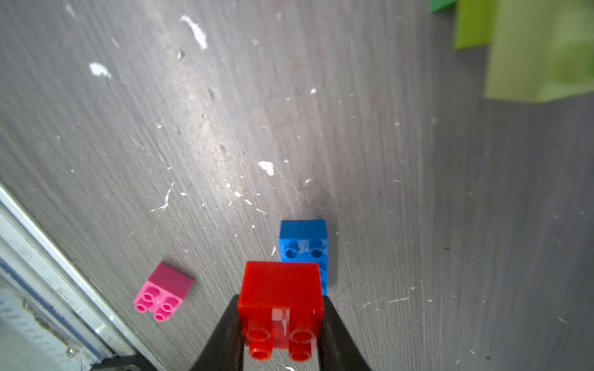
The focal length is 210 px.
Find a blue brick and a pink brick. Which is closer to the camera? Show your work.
Blue brick: at (304, 235), depth ≈ 13.3 cm
Pink brick: at (164, 291), depth ≈ 16.2 cm
Compare the depths: 13.3 < 16.2
Answer: blue brick
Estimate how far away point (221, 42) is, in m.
0.106
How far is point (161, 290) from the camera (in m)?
0.162
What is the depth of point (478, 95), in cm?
10.8
